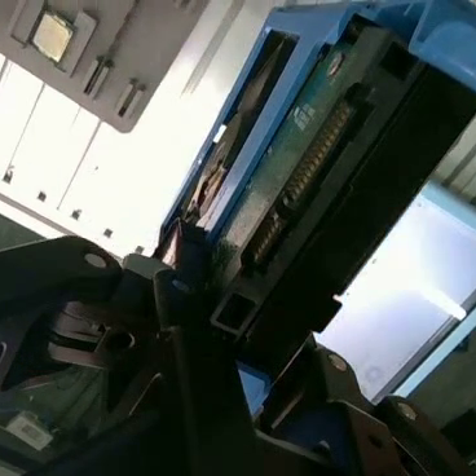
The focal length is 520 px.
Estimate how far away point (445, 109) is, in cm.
9.8
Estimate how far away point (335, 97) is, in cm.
10.5
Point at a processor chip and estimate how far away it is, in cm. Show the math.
Pixel: (53, 32)
Edge pixels: (36, 28), (67, 44)
Size in pixels = sqrt((67 - 36)^2 + (44 - 28)^2) = 35 px
True size: about 3.2 cm
Distance from the camera = focal length * true size / size in pixels = 520 * 3.2 / 35 = 47.5 cm
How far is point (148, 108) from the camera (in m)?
0.505
